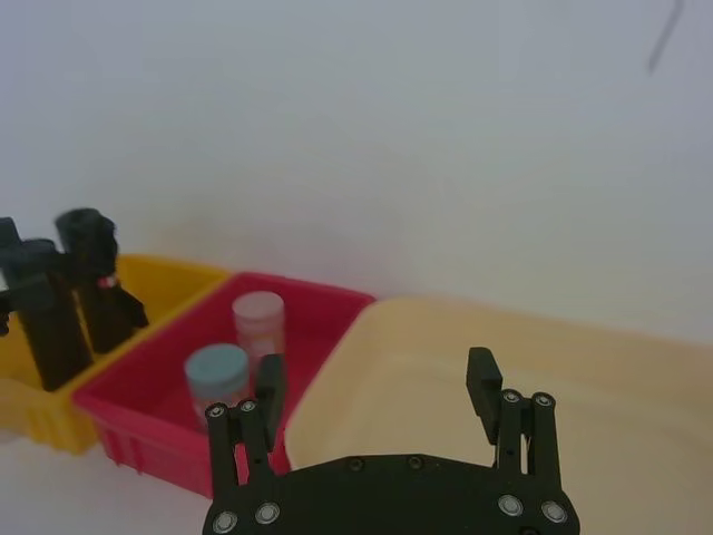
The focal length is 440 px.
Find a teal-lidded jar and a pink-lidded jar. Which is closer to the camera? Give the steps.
Teal-lidded jar: at (218, 368), depth ≈ 34.9 cm
Pink-lidded jar: at (259, 311), depth ≈ 43.1 cm
Compare the depths: 34.9 < 43.1
Answer: teal-lidded jar
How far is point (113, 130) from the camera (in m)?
0.536
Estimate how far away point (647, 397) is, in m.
0.402
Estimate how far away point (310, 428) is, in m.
0.333
